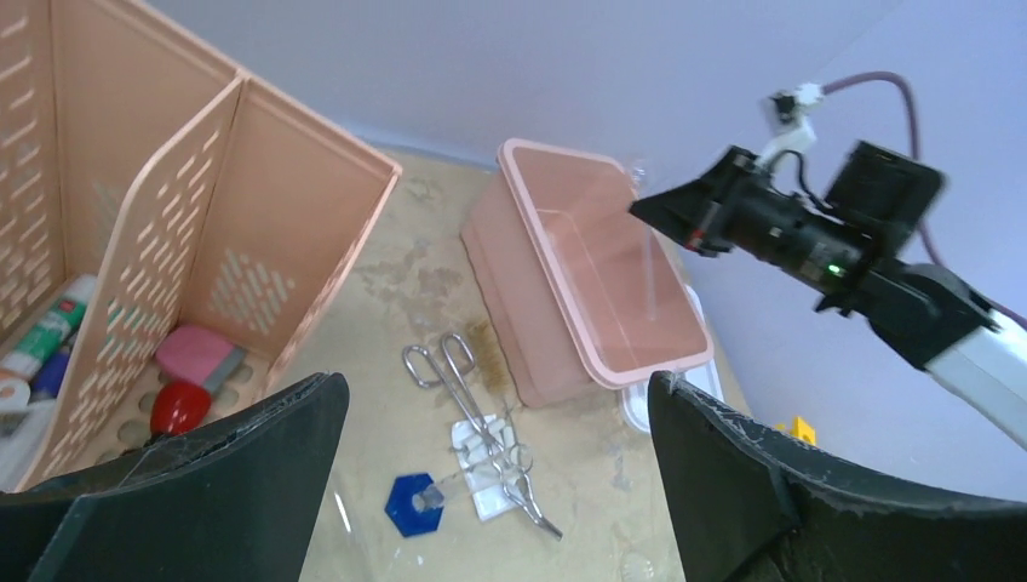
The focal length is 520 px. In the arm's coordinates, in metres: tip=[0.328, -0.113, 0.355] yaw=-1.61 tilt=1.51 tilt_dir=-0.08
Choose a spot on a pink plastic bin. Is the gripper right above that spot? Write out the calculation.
Pink plastic bin: pixel (546, 309)
Going straight down, the gripper lands at: (249, 573)
Error right in the image: about 0.191 m
Error up in the image: about 0.243 m
Image right, in the arm's axes = (cos(yaw), sin(yaw)) = (cos(-1.61), sin(-1.61)) = (-0.039, -0.999)
Image up, in the arm's axes = (-sin(yaw), cos(yaw)) = (0.999, -0.039)
Move = error right * image right + error up * image up = 0.191 * (-0.039, -0.999) + 0.243 * (0.999, -0.039) = (0.235, -0.200) m
Goal = tip + move = (0.328, -0.113) + (0.235, -0.200) = (0.563, -0.313) m
Distance to move = sqrt(0.235^2 + (-0.200)^2) = 0.309 m
Lined up (within 0.02 m)? 0.309 >= 0.02, so no
